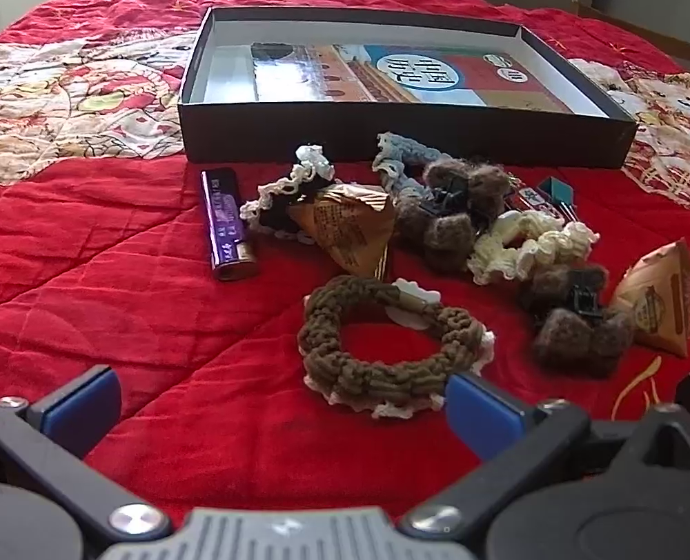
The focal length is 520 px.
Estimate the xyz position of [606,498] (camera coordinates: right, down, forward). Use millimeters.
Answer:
(39, 32, 64)

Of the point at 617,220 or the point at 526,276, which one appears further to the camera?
the point at 617,220

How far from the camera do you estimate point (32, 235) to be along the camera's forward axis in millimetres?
245

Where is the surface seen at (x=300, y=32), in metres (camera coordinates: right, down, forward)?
(-0.038, -0.233, 0.445)

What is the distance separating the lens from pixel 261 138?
296 mm

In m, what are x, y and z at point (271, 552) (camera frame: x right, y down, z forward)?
(-0.008, 0.033, 0.056)

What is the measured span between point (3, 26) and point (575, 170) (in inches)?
87.14

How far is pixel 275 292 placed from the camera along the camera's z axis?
23.3 cm

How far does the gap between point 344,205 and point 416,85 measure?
22.2cm

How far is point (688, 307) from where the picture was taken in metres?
0.212

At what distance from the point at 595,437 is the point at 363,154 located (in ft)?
0.830

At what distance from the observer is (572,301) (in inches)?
8.26

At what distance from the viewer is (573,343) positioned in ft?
0.644

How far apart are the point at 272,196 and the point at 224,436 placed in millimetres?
110

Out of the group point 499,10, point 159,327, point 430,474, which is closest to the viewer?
point 430,474

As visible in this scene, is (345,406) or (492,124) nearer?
(345,406)

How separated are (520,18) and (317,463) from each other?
0.658m

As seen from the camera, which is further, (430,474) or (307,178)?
(307,178)

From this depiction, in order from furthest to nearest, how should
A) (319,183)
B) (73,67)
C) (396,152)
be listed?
(73,67) → (396,152) → (319,183)

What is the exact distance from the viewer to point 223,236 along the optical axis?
0.800 ft

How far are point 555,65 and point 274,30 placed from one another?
0.268 m

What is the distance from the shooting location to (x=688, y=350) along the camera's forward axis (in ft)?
0.725

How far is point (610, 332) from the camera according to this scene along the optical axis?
197 mm
